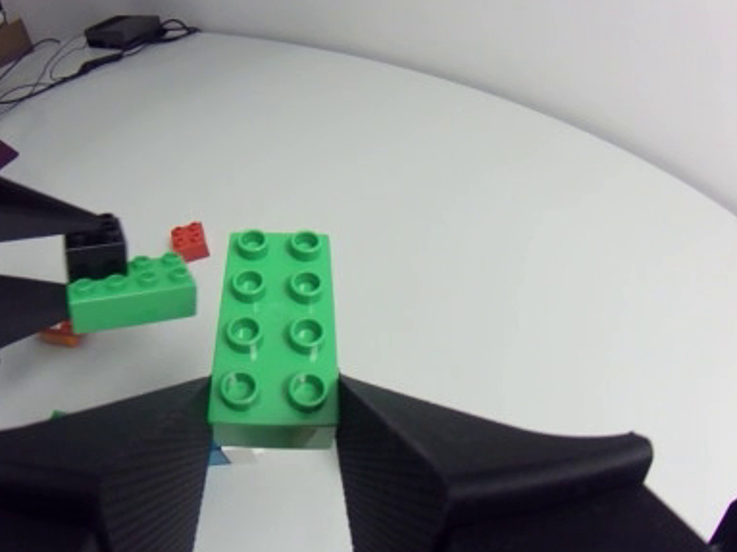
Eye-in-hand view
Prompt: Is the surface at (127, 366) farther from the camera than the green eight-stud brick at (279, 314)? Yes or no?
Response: yes

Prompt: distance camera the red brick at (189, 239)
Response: 37.7 centimetres

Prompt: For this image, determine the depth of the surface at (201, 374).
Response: 30.9 centimetres

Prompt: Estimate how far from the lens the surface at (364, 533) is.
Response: 7.5 centimetres

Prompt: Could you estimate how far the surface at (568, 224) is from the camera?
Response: 43.4 centimetres

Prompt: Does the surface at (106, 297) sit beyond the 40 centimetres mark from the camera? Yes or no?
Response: no

